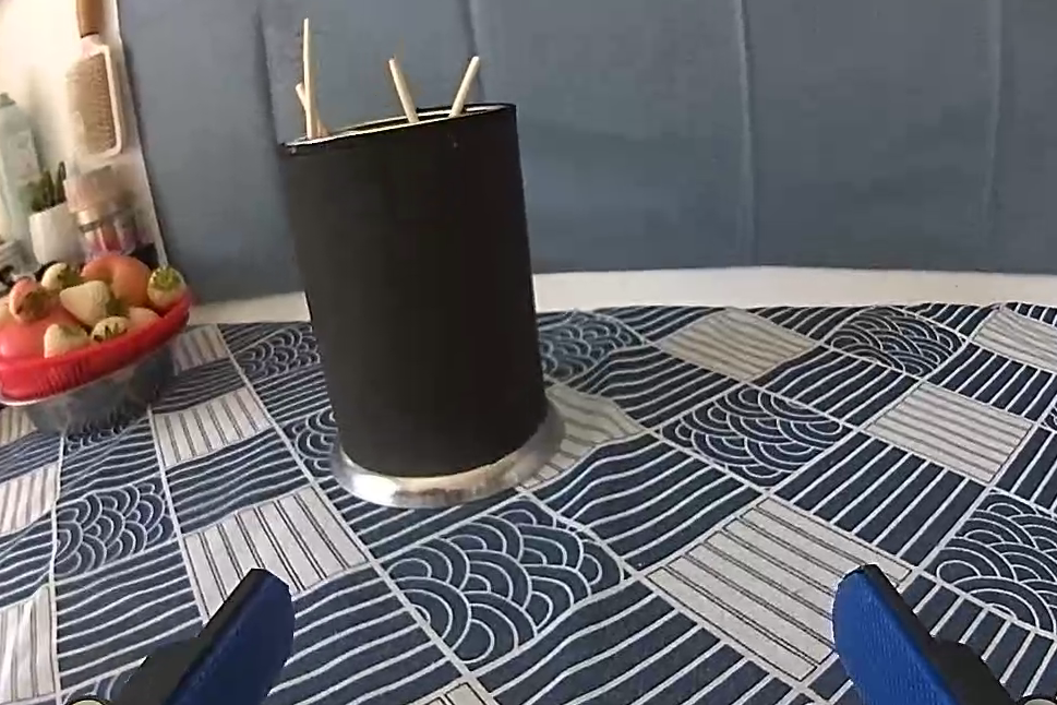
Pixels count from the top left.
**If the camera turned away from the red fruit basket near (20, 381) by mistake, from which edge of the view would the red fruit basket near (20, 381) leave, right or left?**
Left

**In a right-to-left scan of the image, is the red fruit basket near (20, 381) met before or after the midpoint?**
After

